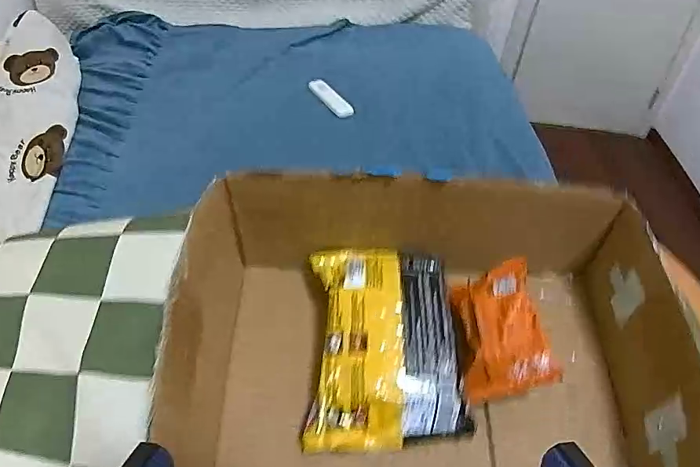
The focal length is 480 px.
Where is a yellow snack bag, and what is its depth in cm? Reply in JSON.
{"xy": [358, 408], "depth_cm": 37.0}
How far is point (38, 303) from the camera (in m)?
0.406
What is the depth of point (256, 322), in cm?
42.2
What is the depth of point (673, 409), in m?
0.306
